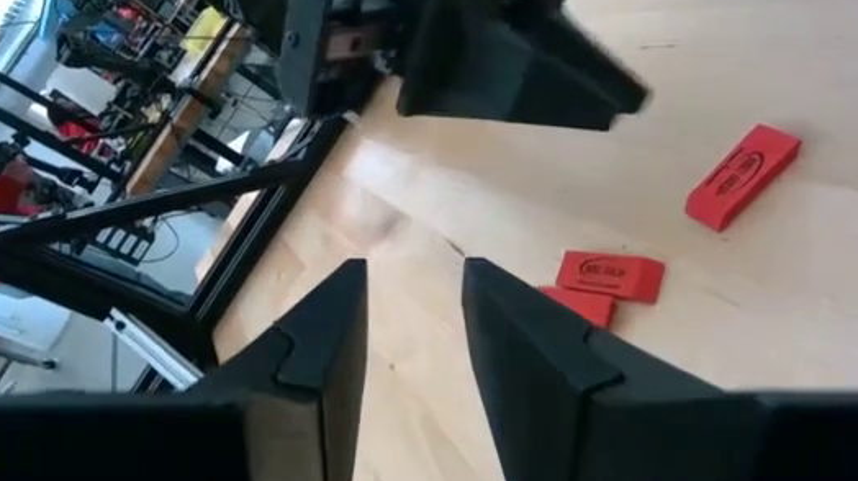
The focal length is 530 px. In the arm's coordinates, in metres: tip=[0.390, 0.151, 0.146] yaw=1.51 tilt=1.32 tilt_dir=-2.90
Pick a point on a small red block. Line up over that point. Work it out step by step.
Small red block: at (590, 301)
Where the gripper would land: (760, 470)
Gap right in the picture ≈ -0.034 m
Gap up in the picture ≈ 0.084 m
Picture right, in the arm's axes = (cos(yaw), sin(yaw)) = (cos(1.51), sin(1.51)) = (0.061, 0.998)
Picture up, in the arm's axes = (-sin(yaw), cos(yaw)) = (-0.998, 0.061)
Move = gap right × picture right + gap up × picture up = -0.034 × (0.061, 0.998) + 0.084 × (-0.998, 0.061) = (-0.086, -0.029) m
Goal = tip + move = (0.390, 0.151) + (-0.086, -0.029) = (0.304, 0.122) m
Length of the move = √((-0.086)² + (-0.029)²) = 0.091 m
Lined up already (within 0.02 m)? 0.091 ≥ 0.02, so no
